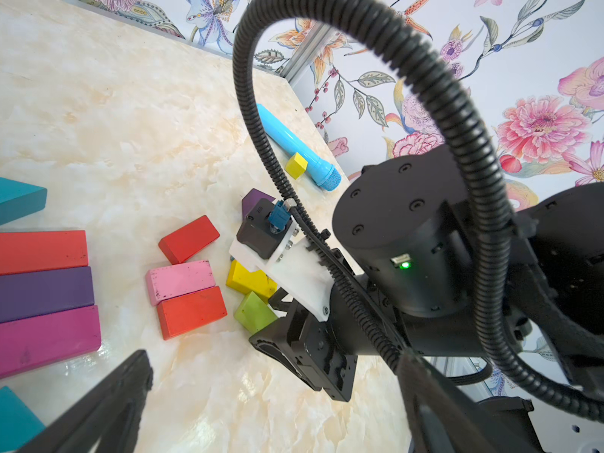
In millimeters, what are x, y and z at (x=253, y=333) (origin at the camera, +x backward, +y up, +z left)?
(-271, -107, 53)

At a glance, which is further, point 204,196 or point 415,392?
point 204,196

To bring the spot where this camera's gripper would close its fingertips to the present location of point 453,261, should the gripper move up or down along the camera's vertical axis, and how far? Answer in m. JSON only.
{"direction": "up", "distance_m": 0.035}

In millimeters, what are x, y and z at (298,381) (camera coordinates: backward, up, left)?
(-292, -164, 5)

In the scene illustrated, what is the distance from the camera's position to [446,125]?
0.071 metres

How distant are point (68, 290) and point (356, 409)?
0.337m

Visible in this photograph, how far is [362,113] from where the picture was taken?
0.674 m

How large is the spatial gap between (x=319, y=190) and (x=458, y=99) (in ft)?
1.529

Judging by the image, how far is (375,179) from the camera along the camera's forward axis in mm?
139

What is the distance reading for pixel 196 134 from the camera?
14.04 inches

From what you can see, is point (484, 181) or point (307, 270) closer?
point (484, 181)

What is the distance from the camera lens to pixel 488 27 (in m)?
0.518

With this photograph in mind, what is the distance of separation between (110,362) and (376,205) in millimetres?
218

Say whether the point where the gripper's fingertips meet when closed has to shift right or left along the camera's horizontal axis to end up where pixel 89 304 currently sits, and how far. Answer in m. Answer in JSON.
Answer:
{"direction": "left", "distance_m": 0.150}

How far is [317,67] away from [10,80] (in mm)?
659

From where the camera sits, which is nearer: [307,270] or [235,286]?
[307,270]

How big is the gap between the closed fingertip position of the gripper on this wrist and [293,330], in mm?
108

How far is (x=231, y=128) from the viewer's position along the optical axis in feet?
1.383

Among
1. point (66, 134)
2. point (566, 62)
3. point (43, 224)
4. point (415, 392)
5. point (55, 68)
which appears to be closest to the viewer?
point (415, 392)

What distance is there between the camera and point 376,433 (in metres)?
0.342

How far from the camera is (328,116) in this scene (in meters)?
0.724

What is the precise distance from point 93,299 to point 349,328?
0.193 meters

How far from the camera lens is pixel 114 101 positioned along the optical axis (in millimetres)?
283

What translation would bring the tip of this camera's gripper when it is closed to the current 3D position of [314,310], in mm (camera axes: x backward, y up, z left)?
(-95, -9, -18)

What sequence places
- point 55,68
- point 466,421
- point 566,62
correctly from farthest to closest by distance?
point 566,62, point 55,68, point 466,421

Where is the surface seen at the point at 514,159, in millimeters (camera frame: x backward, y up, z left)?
(-544, 124, -413)

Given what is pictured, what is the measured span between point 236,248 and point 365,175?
0.340 feet
